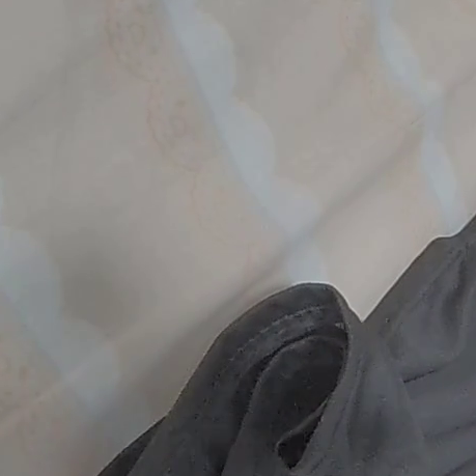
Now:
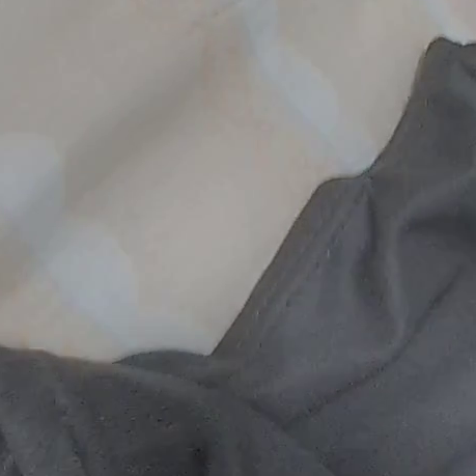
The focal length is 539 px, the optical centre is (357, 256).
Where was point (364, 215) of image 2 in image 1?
[457, 269]
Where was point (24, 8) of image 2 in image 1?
[305, 90]
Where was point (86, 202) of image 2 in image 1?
[316, 231]
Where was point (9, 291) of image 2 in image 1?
[266, 278]
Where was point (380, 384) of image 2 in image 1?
[433, 372]
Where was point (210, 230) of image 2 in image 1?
[371, 259]
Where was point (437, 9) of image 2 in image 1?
out of view
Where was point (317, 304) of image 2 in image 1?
[420, 319]
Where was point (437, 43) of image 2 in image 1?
out of view
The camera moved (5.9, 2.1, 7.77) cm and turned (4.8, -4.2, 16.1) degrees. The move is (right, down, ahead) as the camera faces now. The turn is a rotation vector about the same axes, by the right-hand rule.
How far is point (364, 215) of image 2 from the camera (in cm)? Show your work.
Same point in image 1: (457, 269)
Lens distortion: small
Without the rotation = (457, 269) rotated by (-4.8, 4.2, -16.1) degrees = (504, 280)
Shift in x = 504 - 364 = 140 px
Pixels from centre = 504 - 357 = 147 px
Depth = (focal length × move right - pixels from centre × move ahead) / shift = (539 × 5.9 - 147 × 7.77) / 140 = (3180.1 - 1142.19) / 140 = 2037.91 / 140 = 14.6 cm
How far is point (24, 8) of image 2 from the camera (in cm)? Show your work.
Same point in image 1: (305, 90)
Lens distortion: too large to triangulate
Estimated depth ≈ 10.5 cm
